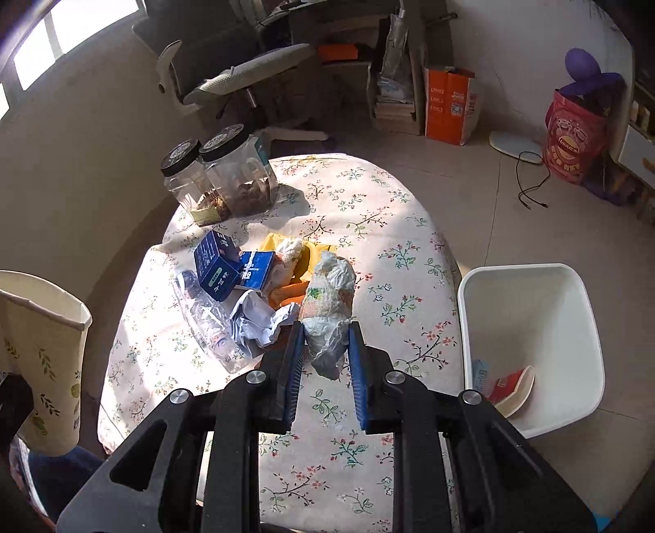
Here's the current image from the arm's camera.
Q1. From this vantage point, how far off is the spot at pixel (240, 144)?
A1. approx. 36.6 cm

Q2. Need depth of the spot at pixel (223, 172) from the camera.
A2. approx. 38.5 cm

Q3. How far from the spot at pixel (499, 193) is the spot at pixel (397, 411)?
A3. approx. 89.9 cm

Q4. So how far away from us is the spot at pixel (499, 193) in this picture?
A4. approx. 69.4 cm

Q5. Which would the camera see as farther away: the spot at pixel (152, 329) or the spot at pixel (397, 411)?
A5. the spot at pixel (152, 329)

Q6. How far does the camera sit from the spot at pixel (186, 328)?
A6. approx. 35.5 cm

